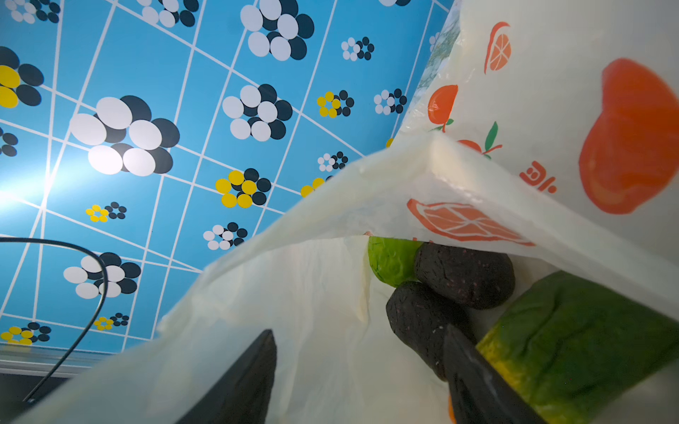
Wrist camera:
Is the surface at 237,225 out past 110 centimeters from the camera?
no
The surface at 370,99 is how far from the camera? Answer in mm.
491 millimeters
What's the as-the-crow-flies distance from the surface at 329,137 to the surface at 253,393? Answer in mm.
460 millimeters
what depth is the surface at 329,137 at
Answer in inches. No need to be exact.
19 inches
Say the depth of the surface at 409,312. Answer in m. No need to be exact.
0.19 meters
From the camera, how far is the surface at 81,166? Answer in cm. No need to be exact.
41 centimeters
